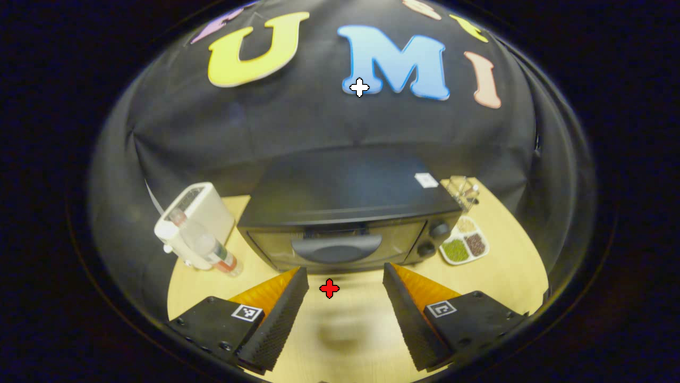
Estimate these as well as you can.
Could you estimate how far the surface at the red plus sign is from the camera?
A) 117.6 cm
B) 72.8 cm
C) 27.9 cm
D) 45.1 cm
C) 27.9 cm
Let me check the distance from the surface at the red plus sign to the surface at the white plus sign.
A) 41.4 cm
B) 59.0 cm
B) 59.0 cm
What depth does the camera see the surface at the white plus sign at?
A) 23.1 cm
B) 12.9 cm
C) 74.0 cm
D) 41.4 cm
D) 41.4 cm
